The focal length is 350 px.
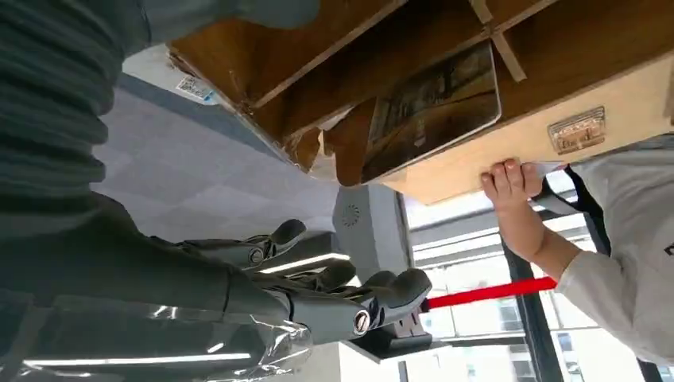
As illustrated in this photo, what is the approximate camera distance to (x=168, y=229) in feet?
9.455

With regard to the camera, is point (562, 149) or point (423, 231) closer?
point (562, 149)

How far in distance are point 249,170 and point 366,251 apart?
3.481ft

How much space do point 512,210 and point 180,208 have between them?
236.0 centimetres

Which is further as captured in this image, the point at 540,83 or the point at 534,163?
the point at 534,163

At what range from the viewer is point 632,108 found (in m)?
0.390

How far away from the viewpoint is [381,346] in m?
1.071

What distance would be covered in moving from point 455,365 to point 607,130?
140.62 inches

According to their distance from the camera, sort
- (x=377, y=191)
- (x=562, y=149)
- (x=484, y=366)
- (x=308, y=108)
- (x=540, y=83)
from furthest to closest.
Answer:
(x=484, y=366) > (x=377, y=191) > (x=562, y=149) > (x=308, y=108) > (x=540, y=83)

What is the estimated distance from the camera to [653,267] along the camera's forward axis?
63.2 cm

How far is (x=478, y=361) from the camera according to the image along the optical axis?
3309 mm

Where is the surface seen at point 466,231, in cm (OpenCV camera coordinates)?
(124.7, 37.0, 332.6)

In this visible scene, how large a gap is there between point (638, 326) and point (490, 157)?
476mm

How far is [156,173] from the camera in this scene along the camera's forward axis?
2001 mm

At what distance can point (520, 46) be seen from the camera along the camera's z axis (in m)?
0.125

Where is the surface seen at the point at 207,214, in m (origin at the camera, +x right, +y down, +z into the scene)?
(-1.011, 0.160, 2.660)

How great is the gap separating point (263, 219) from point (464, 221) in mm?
1945

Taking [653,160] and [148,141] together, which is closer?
[653,160]

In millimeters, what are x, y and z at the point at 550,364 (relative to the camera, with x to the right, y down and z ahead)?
(1674, 1339, 2675)

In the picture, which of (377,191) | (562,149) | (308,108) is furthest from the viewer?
(377,191)

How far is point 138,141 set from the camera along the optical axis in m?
1.687

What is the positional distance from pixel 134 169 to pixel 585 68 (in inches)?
86.91

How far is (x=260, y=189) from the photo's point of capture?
7.600 feet
